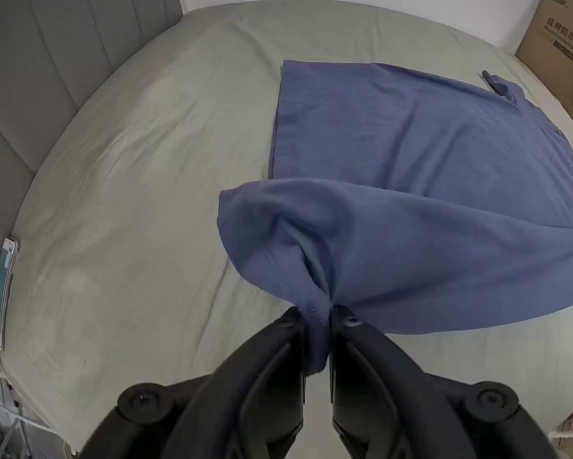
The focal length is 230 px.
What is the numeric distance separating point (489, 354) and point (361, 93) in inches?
12.91

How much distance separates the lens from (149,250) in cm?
18.2

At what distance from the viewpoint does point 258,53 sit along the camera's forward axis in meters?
0.322

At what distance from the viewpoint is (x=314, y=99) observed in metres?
0.255

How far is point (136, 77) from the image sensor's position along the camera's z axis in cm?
33.4

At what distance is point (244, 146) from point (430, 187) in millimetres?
189

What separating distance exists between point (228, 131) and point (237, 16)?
0.544 m

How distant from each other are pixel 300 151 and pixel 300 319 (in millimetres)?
168

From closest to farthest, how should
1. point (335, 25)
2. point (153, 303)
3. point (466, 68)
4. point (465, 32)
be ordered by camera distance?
1. point (153, 303)
2. point (466, 68)
3. point (335, 25)
4. point (465, 32)

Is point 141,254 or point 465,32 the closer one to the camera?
point 141,254

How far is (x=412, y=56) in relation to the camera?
328 mm

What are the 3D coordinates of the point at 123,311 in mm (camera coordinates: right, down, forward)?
(-138, 70, 160)

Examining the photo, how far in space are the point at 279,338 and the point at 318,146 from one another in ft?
0.623

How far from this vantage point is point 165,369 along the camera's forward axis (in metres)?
0.142

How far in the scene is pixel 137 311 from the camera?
16.1 cm

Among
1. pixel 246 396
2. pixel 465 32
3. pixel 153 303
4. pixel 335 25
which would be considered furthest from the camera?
pixel 465 32

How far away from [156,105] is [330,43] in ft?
1.070

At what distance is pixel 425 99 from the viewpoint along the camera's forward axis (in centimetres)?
25.8

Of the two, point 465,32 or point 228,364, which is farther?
point 465,32

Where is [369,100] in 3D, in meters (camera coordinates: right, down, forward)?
(0.103, -0.164, 0.255)

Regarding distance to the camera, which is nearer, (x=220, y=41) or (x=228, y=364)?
(x=228, y=364)

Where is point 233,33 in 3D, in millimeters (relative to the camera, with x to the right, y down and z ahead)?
(-132, -420, 385)

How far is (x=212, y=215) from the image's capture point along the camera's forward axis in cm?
19.4
